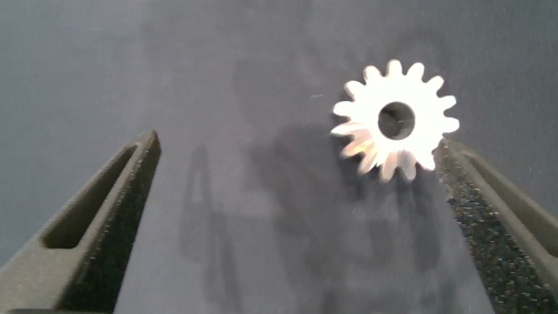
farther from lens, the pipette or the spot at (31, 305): no pipette visible
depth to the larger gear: 183 mm
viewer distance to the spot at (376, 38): 181 mm
